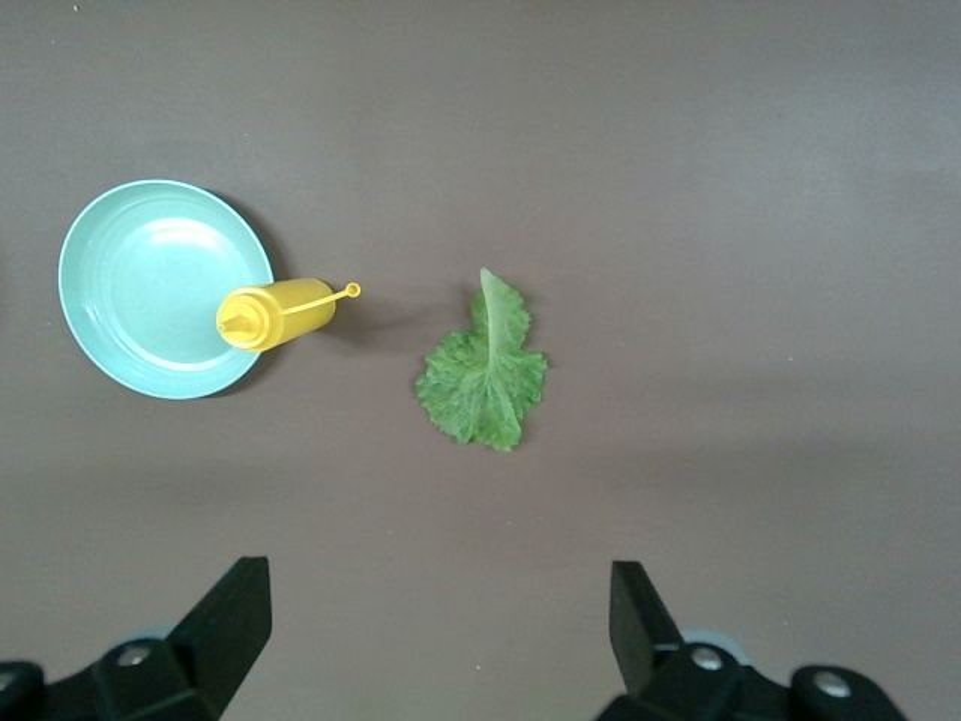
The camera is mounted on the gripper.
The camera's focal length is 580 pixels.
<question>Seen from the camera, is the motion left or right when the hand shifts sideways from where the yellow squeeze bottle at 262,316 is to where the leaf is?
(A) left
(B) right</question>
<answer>B</answer>
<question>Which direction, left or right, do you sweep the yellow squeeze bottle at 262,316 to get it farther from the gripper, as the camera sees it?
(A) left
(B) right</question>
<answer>A</answer>
